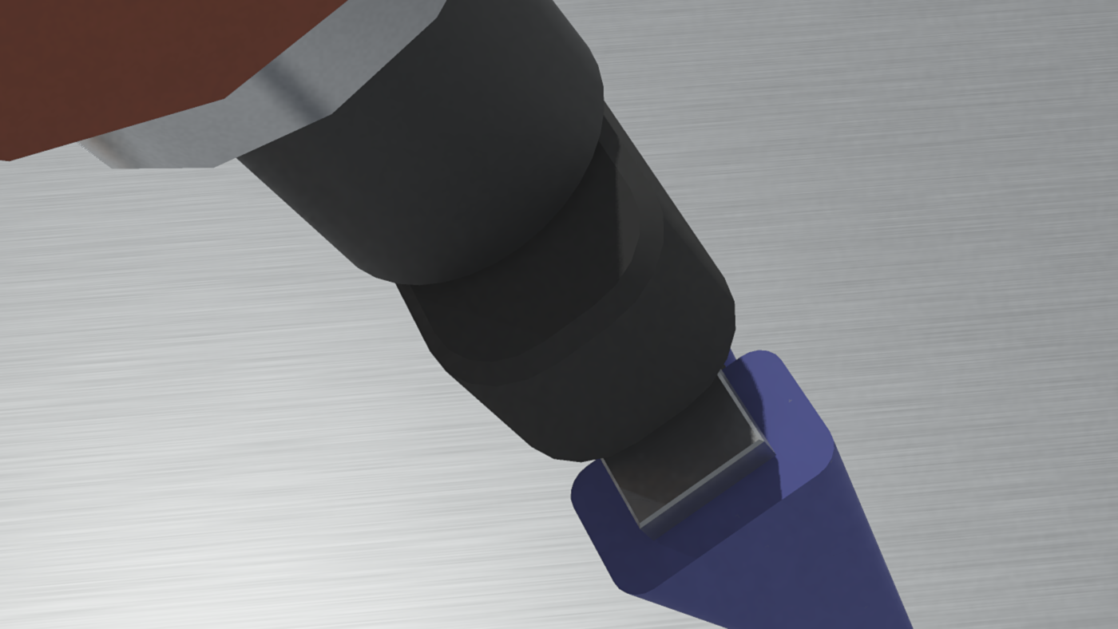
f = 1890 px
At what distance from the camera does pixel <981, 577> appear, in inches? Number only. 29.9
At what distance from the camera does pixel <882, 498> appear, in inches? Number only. 31.4
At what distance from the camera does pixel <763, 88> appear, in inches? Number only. 42.8
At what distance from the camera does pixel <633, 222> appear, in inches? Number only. 10.5
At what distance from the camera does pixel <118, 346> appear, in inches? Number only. 35.3
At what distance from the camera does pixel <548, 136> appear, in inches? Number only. 10.4
